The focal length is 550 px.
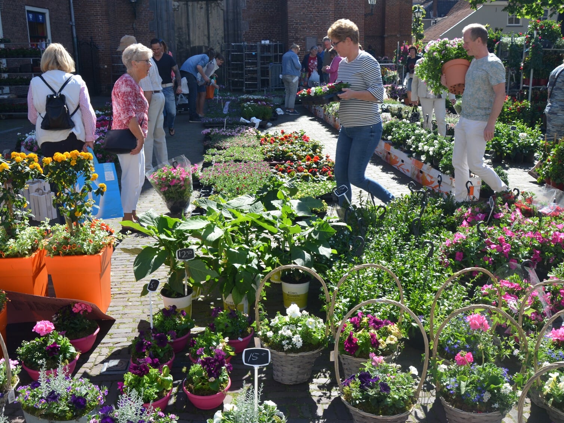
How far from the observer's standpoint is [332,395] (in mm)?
3357

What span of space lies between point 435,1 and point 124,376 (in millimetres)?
57678

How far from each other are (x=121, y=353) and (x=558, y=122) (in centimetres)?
681

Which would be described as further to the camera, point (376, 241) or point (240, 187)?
point (240, 187)

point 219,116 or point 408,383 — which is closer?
point 408,383

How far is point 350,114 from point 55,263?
10.1 ft

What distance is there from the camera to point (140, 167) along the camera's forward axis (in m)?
6.00

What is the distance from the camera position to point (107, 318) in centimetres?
384

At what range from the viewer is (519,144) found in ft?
30.8

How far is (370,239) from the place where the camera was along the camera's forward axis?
4761mm

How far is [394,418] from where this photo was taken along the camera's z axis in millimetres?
2812

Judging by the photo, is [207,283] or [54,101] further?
[54,101]

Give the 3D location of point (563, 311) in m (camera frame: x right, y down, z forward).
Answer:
(1.33, 0.47, 2.65)

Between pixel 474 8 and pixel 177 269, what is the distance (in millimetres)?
22290

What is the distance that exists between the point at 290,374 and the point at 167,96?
25.9 feet

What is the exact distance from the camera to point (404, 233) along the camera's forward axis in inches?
200

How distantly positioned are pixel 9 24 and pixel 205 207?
15.7 meters

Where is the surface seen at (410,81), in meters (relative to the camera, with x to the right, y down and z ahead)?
(3.64, -3.69, 15.79)

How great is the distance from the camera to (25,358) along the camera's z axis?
334 cm

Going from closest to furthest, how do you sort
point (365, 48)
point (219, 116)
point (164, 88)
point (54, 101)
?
1. point (54, 101)
2. point (164, 88)
3. point (219, 116)
4. point (365, 48)

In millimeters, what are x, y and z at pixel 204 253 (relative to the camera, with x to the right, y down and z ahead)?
(-592, 325, 4222)

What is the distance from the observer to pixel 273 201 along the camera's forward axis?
15.9ft

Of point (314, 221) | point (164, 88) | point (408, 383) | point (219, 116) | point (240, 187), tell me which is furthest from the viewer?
point (219, 116)
